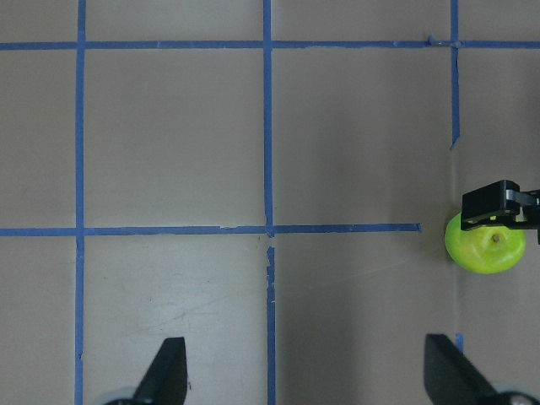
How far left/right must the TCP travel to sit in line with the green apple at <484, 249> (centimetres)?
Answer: right 22.2 centimetres
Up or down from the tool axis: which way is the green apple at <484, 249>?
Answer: down
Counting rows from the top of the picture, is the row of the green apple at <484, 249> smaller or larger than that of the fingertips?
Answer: smaller
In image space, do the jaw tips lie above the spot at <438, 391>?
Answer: yes
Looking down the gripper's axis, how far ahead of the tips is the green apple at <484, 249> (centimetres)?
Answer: roughly 27.7 centimetres
